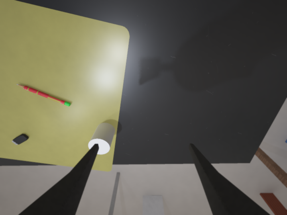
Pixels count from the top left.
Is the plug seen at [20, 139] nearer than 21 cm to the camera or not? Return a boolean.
False

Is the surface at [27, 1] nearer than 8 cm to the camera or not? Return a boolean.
False

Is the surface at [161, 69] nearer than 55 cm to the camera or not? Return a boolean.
True

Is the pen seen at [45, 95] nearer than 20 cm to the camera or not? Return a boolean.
False

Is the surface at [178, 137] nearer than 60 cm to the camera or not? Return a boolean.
True

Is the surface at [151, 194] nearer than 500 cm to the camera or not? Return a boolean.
True

